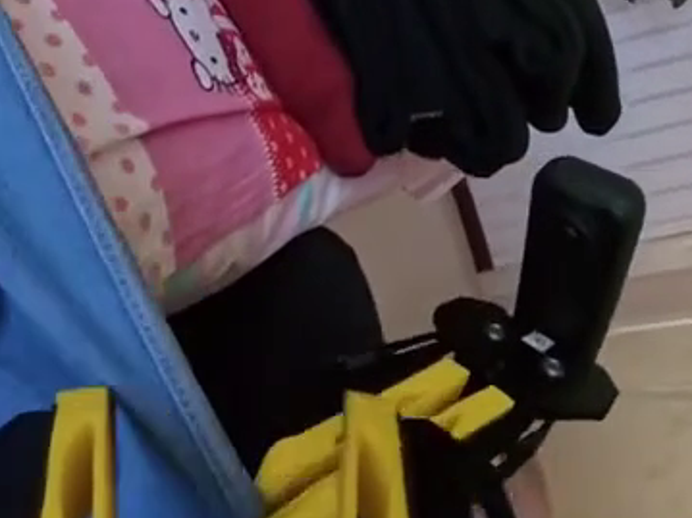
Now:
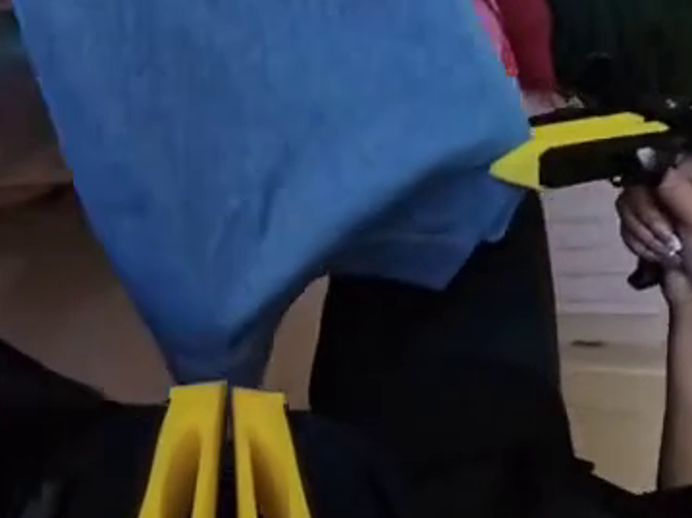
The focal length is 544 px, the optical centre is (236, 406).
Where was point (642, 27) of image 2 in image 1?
[492, 51]
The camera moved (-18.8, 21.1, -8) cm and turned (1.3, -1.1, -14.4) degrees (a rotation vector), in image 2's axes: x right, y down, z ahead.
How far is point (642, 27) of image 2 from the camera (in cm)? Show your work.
Match in image 1: (492, 51)
Lens distortion: too large to triangulate
Depth by eye: about 39.5 cm
